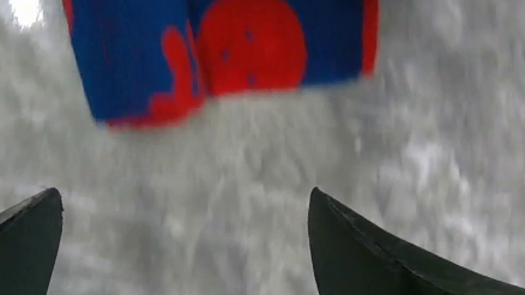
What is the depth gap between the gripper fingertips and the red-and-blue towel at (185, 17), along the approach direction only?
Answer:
2.8 in
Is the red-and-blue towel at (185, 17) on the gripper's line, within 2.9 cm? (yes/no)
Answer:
Yes
